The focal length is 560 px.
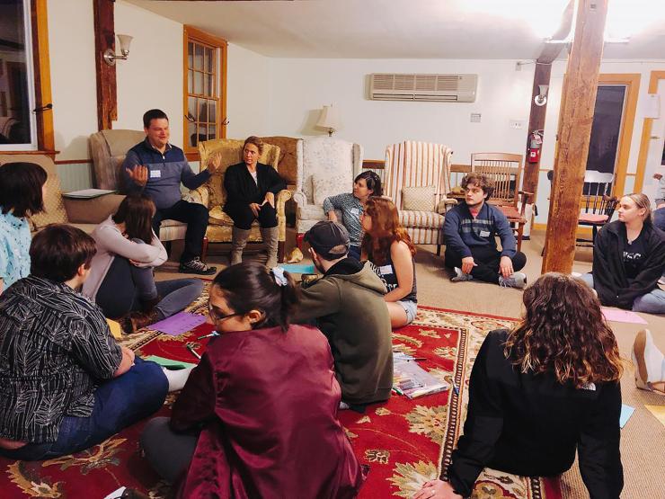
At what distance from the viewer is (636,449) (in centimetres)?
209

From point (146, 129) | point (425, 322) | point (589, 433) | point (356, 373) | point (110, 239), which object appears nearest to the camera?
point (589, 433)

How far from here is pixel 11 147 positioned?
409 cm

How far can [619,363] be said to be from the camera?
1.50 metres

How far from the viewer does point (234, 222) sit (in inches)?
181

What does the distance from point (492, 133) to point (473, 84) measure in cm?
67

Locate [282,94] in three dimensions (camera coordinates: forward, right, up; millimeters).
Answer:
(7953, -712, 2207)

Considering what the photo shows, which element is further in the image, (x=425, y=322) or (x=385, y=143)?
(x=385, y=143)

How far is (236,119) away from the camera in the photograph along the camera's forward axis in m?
7.20

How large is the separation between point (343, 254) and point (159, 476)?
3.30ft

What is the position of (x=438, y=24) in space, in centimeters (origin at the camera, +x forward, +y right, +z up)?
(533, 101, 215)

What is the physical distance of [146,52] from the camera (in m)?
5.34

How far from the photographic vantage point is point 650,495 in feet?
5.96

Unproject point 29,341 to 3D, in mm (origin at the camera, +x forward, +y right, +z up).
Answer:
(1611, -877, -265)

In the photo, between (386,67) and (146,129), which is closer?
(146,129)

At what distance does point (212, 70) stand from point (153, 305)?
434 cm

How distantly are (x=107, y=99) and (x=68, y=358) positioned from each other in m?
3.68

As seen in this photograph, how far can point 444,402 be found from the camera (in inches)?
93.5

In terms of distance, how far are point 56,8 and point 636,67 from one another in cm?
633

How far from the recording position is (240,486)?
4.43 ft

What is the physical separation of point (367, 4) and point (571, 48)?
1927 mm

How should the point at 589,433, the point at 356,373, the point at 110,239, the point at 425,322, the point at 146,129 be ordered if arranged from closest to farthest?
the point at 589,433 < the point at 356,373 < the point at 110,239 < the point at 425,322 < the point at 146,129

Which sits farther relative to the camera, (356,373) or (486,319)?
(486,319)
